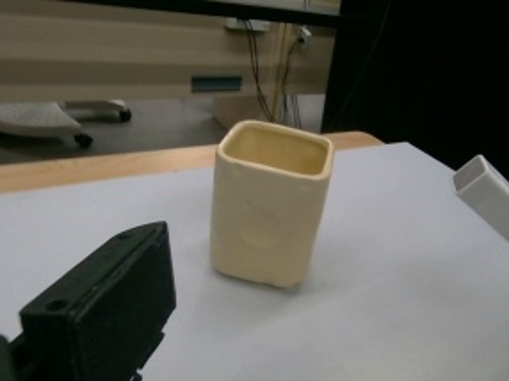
Q: To centre the tube in the photo, should the camera be panned left or right?
A: Right
Q: On the horizontal interval spanning the centers of the tube and the cup, which end, right or left, is the cup at?
A: Left
